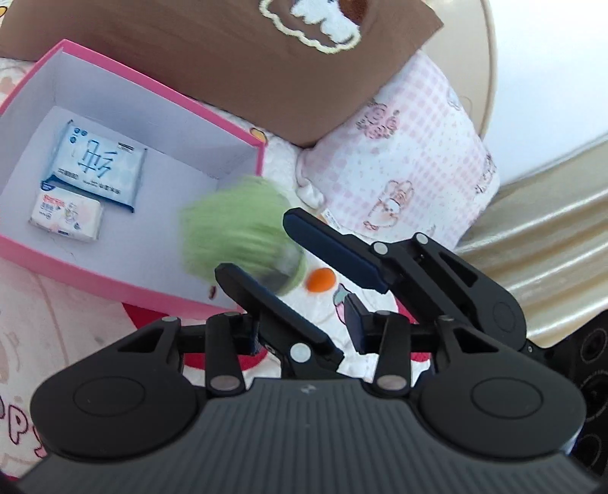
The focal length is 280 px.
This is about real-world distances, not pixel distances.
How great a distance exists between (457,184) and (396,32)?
39.0 centimetres

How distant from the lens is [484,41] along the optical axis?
1.181 ft

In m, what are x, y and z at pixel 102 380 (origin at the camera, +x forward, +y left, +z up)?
(0.052, 0.052, -0.036)

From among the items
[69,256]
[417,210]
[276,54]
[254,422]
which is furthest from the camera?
[417,210]

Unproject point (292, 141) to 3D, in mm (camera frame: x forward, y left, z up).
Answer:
(460, 23, 163)

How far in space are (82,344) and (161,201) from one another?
17.6 cm

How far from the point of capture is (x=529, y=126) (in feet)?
1.92

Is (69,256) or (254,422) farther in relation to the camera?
(69,256)

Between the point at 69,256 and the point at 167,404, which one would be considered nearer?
the point at 167,404

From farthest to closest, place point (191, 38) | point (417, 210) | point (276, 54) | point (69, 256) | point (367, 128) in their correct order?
point (417, 210)
point (367, 128)
point (276, 54)
point (191, 38)
point (69, 256)

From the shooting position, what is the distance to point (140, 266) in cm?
25.2

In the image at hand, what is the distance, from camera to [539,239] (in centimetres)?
70.6

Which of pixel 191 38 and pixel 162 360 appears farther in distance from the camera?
pixel 191 38

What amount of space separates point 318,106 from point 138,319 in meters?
0.38

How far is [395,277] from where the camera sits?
133 mm

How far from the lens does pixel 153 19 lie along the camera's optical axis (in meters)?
0.21

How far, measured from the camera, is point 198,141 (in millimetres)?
287

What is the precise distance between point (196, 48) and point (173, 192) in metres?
0.18

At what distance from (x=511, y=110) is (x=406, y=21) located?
45.6 cm

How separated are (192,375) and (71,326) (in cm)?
13.2

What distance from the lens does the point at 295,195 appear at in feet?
1.49

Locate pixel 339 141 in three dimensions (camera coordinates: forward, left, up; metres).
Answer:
(0.446, -0.054, 0.157)

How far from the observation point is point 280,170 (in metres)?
0.44
